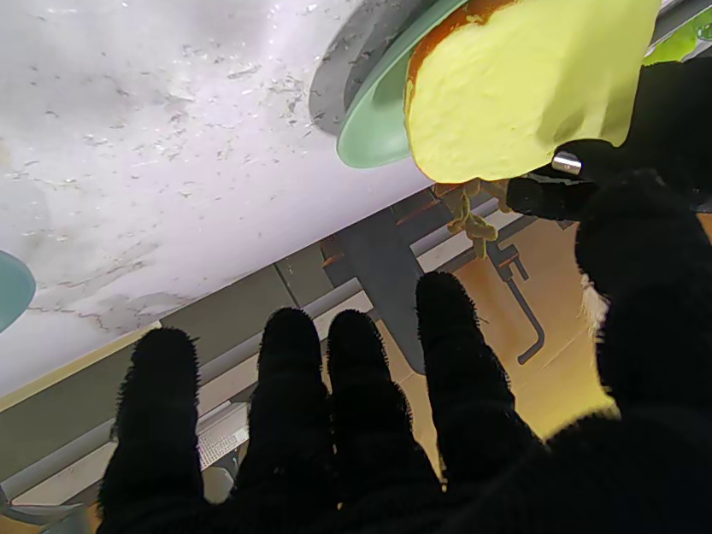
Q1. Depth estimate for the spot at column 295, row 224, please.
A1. ~42.8 centimetres

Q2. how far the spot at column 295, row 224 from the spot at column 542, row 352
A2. ~44.0 centimetres

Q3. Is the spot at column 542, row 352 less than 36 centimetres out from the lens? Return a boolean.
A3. False

